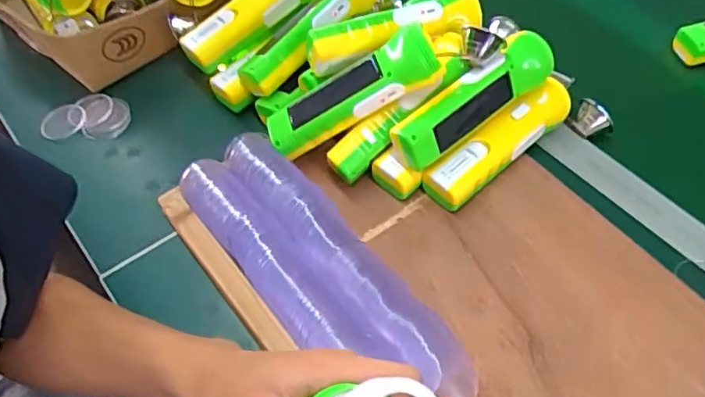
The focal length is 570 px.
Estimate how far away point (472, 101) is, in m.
0.482
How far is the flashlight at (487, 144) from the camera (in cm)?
52.7
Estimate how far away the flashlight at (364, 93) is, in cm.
49.8
